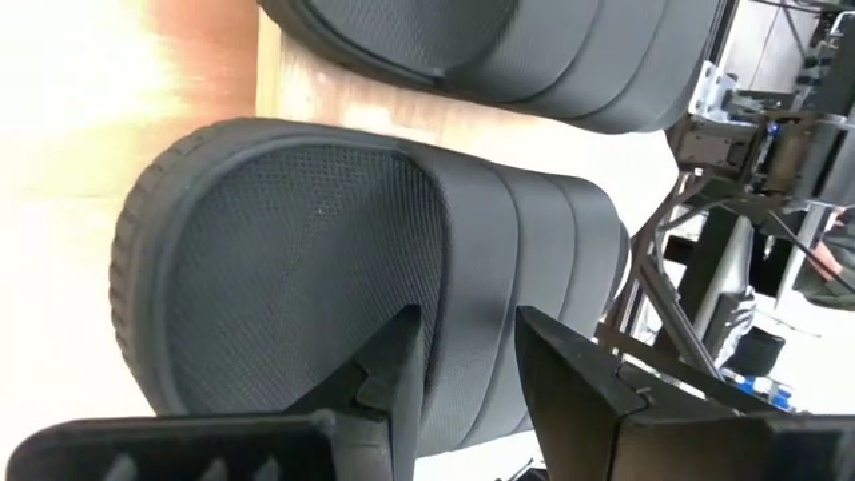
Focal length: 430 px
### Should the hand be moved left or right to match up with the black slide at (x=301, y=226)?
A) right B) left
B

